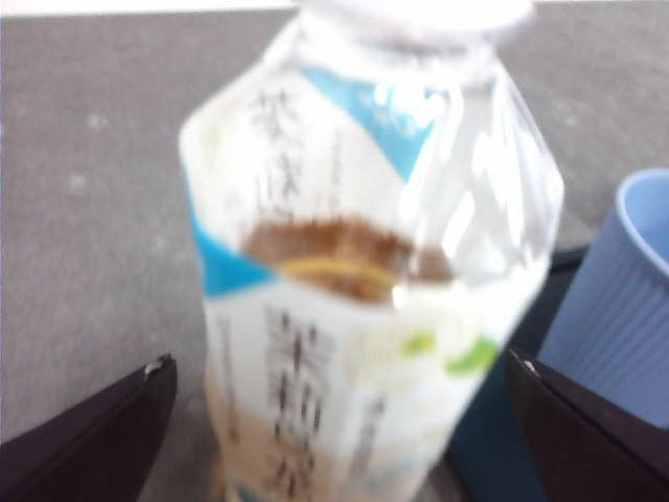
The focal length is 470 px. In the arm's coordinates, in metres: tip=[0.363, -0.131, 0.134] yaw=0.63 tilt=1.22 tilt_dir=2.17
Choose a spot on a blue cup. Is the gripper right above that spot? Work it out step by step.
Blue cup: pixel (607, 340)
Spot straight below the gripper: (346, 365)
Offset right in the picture ≈ 0.111 m
Offset up in the picture ≈ 0.050 m
Picture right, in the arm's axes = (cos(yaw), sin(yaw)) = (cos(0.63), sin(0.63)) = (0.808, 0.589)
Picture up, in the arm's axes = (-sin(yaw), cos(yaw)) = (-0.589, 0.808)
Move = offset right * picture right + offset up * picture up = 0.111 * (0.808, 0.589) + 0.050 * (-0.589, 0.808) = (0.060, 0.106) m
New position = tip + move = (0.363, -0.131) + (0.060, 0.106) = (0.423, -0.025) m
Length of the move = sqrt(0.060^2 + 0.106^2) = 0.122 m
Lined up (within 0.02 m)? 0.122 >= 0.02, so no
